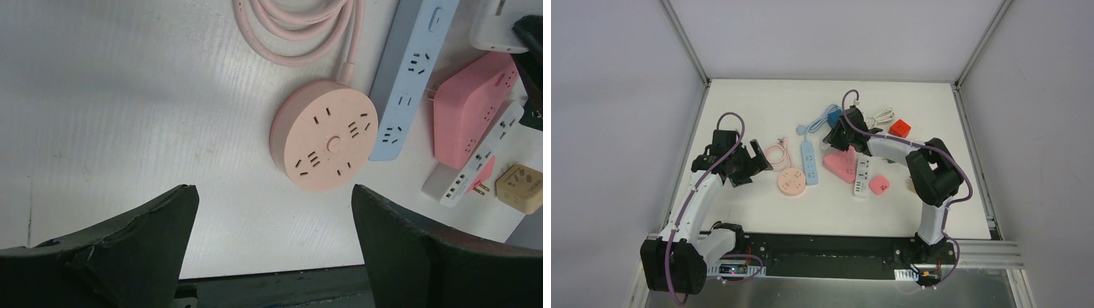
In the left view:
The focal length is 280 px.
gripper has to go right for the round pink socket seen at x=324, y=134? Yes
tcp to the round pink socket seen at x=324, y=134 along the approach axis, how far Roughly 0.089 meters
